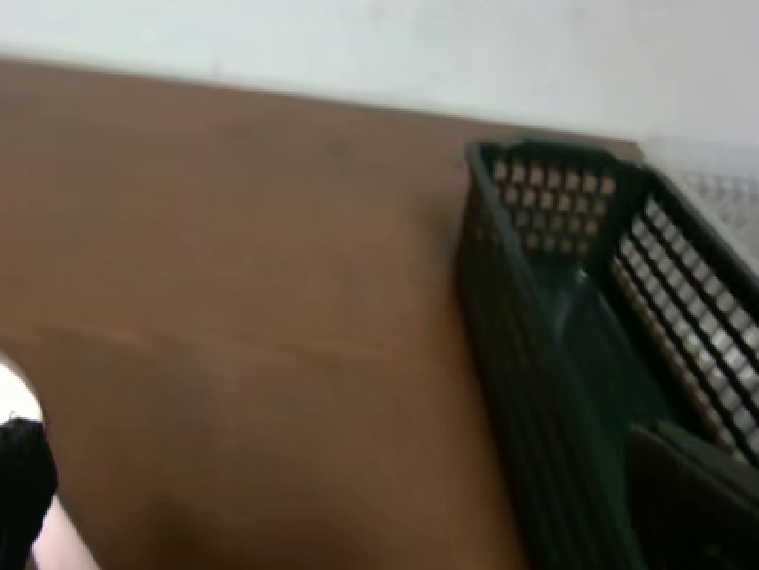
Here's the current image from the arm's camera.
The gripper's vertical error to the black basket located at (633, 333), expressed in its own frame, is 5.6 inches down.
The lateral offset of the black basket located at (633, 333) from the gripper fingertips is 7.2 inches right.
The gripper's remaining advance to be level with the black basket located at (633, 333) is 9.3 inches.
